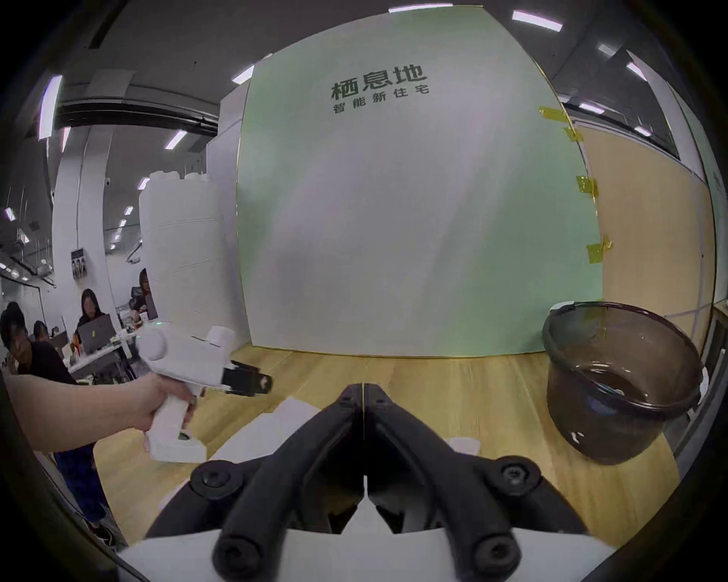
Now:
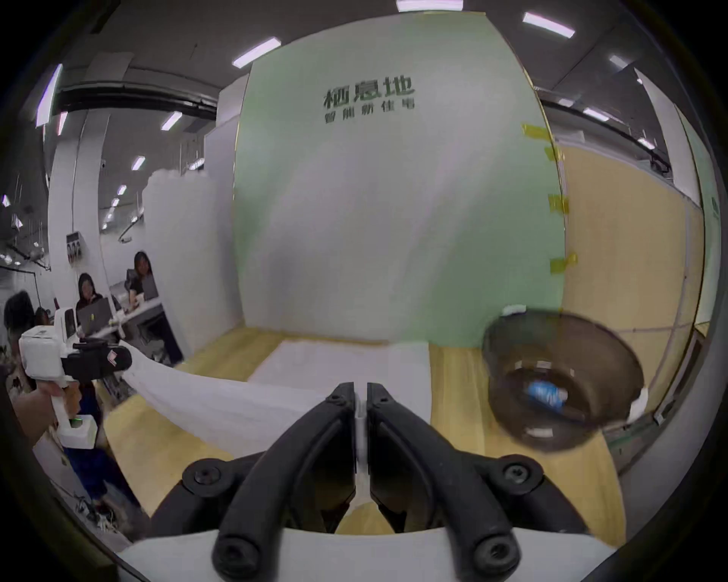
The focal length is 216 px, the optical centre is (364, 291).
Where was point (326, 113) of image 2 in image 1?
[335, 104]
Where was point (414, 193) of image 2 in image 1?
[439, 181]
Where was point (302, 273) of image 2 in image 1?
[316, 279]
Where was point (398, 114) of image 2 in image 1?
[412, 100]
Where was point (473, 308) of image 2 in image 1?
[513, 307]
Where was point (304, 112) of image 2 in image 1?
[309, 108]
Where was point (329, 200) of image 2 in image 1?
[343, 195]
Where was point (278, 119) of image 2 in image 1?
[282, 117]
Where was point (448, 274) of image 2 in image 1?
[485, 270]
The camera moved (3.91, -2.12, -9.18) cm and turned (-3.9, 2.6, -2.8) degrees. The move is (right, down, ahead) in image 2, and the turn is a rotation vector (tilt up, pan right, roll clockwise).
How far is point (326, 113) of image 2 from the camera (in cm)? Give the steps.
Same point in image 1: (335, 104)
Lens distortion: too large to triangulate
Depth ≈ 56.4 cm
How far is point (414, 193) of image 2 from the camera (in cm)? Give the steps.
Same point in image 1: (439, 181)
Lens distortion: too large to triangulate
Depth ≈ 55.3 cm
